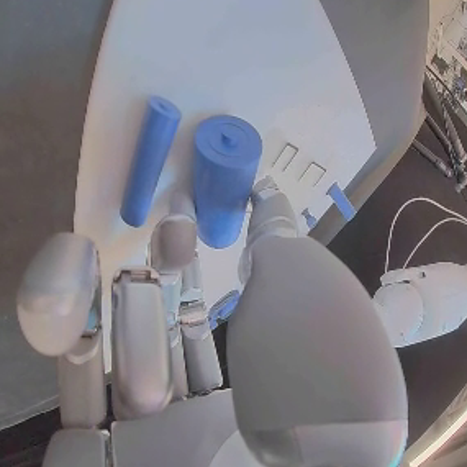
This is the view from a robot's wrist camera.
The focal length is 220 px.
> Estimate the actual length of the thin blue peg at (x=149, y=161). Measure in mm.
Somewhere around 50 mm.
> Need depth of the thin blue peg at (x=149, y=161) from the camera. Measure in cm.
It's 8.5 cm away.
